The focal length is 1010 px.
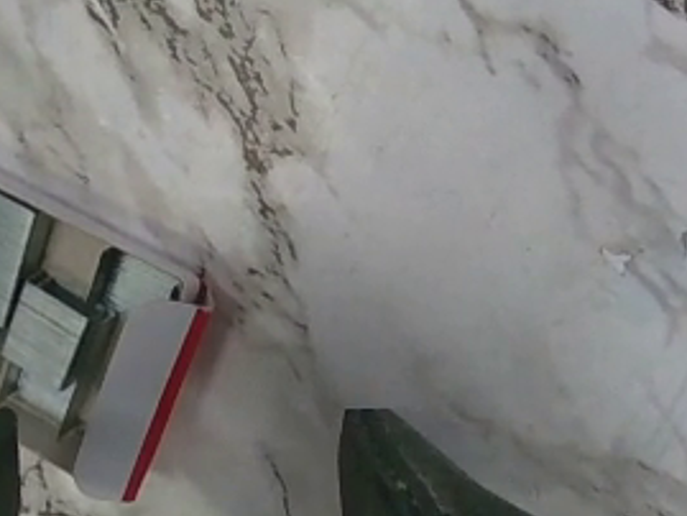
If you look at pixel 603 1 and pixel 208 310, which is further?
pixel 208 310

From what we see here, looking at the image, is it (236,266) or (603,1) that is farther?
(236,266)

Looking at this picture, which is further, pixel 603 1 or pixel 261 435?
pixel 261 435

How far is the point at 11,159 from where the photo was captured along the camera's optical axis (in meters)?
0.156

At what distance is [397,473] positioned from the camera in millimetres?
113

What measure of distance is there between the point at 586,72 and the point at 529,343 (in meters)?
0.037

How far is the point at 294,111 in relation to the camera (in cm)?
14.2

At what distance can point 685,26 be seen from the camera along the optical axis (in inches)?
4.99

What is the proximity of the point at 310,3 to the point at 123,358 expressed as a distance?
0.059 meters

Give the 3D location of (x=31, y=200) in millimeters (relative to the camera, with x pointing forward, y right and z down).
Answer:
(157, -50, -9)

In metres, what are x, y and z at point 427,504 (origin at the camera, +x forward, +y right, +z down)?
(0.103, 0.008, 0.025)

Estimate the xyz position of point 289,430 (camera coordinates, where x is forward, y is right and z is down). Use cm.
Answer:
(15.7, -0.9, 2.7)

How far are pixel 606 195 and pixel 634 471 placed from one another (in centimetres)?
3.9

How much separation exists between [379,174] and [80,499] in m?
0.080

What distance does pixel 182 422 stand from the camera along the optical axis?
16.0cm

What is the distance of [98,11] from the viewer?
145mm

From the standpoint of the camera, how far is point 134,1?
0.144 m

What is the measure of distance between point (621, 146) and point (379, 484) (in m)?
0.053

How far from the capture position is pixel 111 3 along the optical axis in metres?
0.145

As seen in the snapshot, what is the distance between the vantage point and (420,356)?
0.484 feet

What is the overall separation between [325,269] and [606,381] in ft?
0.137
